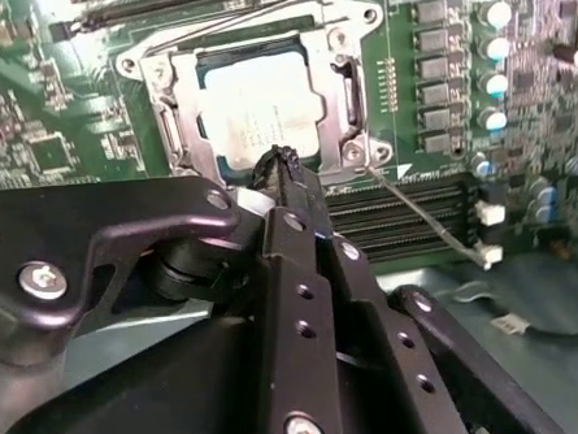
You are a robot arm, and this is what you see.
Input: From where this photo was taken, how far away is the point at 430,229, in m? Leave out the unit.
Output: 0.241
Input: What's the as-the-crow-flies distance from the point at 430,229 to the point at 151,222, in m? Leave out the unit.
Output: 0.172
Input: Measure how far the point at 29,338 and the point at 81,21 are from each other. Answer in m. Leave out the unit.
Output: 0.159
